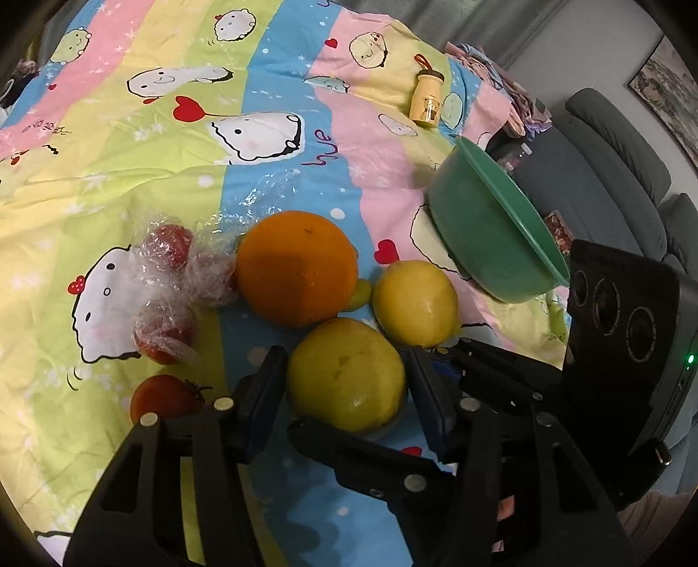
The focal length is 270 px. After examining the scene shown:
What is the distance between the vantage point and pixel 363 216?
23.1 cm

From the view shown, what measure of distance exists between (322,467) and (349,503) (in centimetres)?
2.6

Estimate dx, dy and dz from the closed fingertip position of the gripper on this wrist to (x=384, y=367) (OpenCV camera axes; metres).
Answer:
(0.015, 0.000, -0.022)

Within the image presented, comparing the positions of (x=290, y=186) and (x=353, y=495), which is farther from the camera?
(x=290, y=186)

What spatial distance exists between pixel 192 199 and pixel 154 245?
5.9cm

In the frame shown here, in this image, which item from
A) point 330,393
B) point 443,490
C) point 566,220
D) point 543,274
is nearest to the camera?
point 443,490

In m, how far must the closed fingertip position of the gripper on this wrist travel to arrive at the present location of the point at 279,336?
0.042

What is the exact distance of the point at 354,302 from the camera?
0.162m

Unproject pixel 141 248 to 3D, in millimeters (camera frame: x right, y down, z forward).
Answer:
(-117, -21, 116)

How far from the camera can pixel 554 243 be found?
28.6 centimetres

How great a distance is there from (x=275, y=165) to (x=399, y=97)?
484 mm

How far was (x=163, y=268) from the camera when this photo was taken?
119 millimetres

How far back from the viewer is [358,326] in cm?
12.4

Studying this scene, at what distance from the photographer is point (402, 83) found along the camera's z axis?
476 millimetres

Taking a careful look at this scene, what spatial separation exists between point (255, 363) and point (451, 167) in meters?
0.234

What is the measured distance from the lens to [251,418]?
73mm

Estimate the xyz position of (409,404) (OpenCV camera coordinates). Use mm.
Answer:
(38, 75, 154)

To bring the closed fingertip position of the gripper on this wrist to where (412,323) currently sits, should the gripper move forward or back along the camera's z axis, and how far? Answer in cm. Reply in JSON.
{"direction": "forward", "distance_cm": 1.9}

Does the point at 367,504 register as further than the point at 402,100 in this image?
No

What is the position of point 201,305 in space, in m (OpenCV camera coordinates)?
(-0.073, 0.010, 0.116)

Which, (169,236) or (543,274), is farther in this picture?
(543,274)

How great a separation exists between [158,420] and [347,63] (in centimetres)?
59.8

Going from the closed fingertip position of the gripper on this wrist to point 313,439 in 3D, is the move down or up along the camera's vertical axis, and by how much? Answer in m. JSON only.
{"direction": "down", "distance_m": 0.020}

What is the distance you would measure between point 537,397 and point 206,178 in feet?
0.834

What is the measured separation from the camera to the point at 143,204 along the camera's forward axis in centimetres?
13.8

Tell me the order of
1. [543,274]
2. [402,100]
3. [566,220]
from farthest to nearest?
[566,220] → [402,100] → [543,274]

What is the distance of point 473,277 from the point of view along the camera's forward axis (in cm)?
23.8
